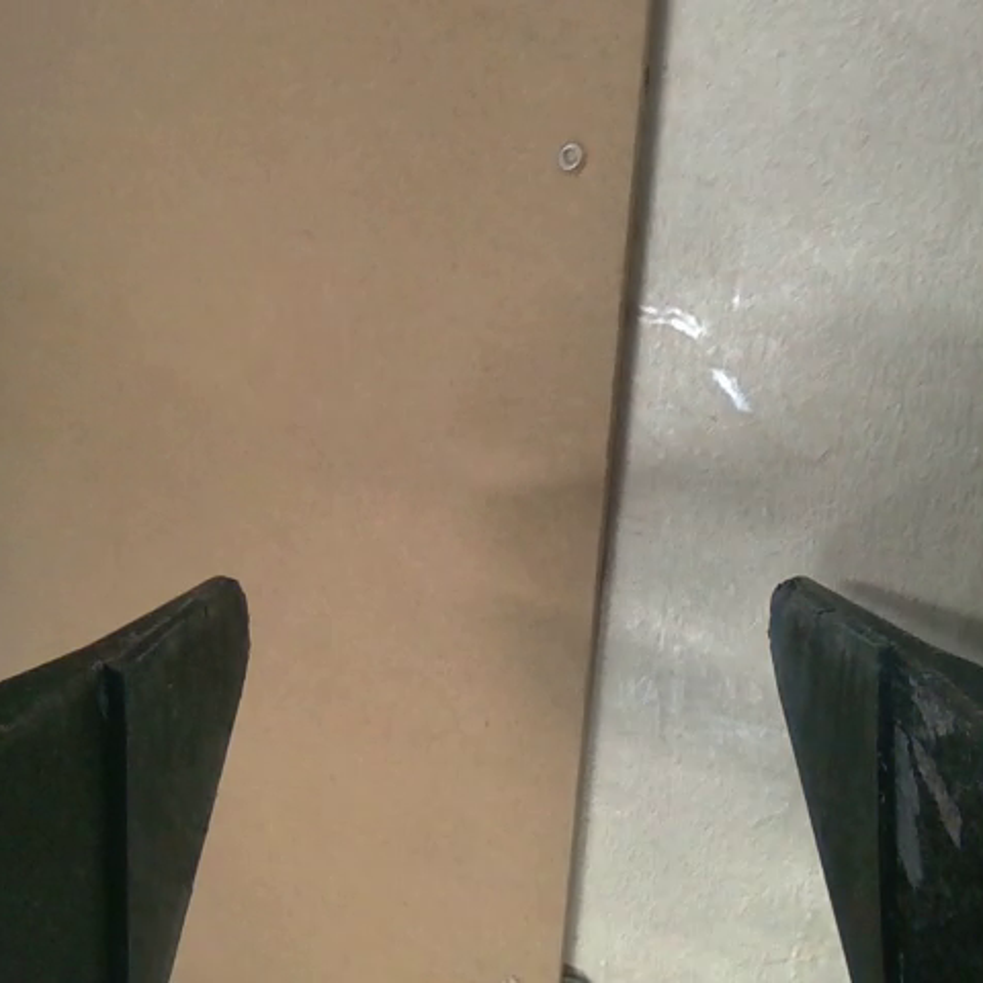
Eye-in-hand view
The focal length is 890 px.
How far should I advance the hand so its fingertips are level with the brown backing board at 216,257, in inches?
3.8
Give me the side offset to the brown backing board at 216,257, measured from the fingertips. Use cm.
left 7.1
